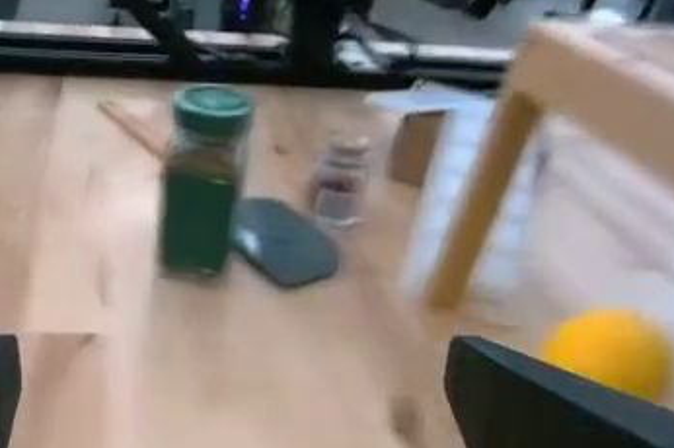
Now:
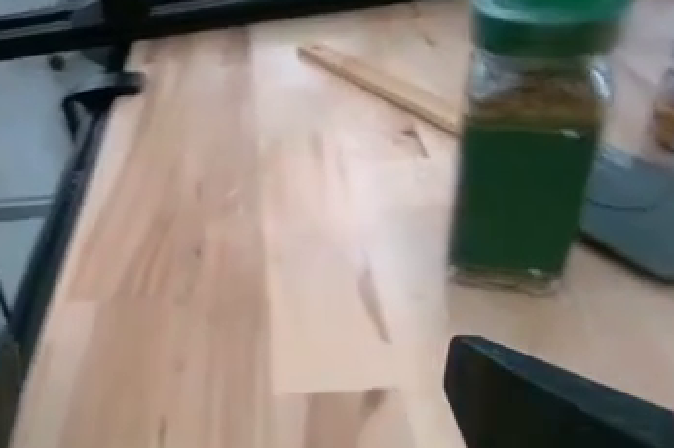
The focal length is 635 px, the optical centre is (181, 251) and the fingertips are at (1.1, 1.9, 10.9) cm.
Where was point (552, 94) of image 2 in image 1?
[211, 157]
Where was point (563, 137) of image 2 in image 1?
[216, 183]
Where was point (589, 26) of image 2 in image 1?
[233, 120]
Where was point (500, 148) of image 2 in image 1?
[183, 186]
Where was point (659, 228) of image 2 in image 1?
[289, 254]
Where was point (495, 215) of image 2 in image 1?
[181, 229]
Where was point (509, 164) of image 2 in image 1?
[188, 197]
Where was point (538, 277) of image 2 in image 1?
[207, 274]
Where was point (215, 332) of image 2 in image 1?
out of view
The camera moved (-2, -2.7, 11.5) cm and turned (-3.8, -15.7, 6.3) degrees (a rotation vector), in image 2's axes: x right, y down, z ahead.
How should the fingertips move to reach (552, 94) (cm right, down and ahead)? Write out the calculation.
In image 1: (211, 157)
Lens distortion: small
Without the rotation = (211, 157) rotated by (3.8, 15.7, -6.3) degrees = (380, 94)
Shift in x = 380 - 552 = -172 px
Pixels from centre = 380 - 181 = 199 px
Depth = (focal length * move right - pixels from centre * move ahead) / shift = (635 * (-2) - 199 * 11.5) / (-172) = (-1270 - 2288.5) / (-172) = -3558.5 / (-172) = 20.7 cm
Right of the camera = (x - centre x) * depth / focal length = (552 - 181) * 20.7 / 635 = 12.1 cm
Down from the camera = (y - centre y) * depth / focal length = (94 - 251) * 20.7 / 635 = -5.1 cm
Offset = (right, down, depth) - fingertips = (12.1, -5.1, 20.7) - (1.1, 1.9, 10.9) = (11.0, -7.0, 9.8) cm
Between the fingers? no
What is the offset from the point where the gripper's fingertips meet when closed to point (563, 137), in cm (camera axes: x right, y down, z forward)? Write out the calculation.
In image 1: (216, 183)
Lens distortion: small
Without the rotation = (216, 183) rotated by (3.8, 15.7, -6.3) degrees = (388, 121)
Shift in x = 388 - 563 = -175 px
Pixels from centre = 388 - 181 = 207 px
Depth = (focal length * move right - pixels from centre * move ahead) / shift = (635 * (-2) - 207 * 11.5) / (-175) = (-1270 - 2380.5) / (-175) = -3650.5 / (-175) = 20.9 cm
Right of the camera = (x - centre x) * depth / focal length = (563 - 181) * 20.9 / 635 = 12.6 cm
Down from the camera = (y - centre y) * depth / focal length = (137 - 251) * 20.9 / 635 = -3.8 cm
Offset = (right, down, depth) - fingertips = (12.6, -3.8, 20.9) - (1.1, 1.9, 10.9) = (11.5, -5.7, 10.0) cm
Between the fingers? no
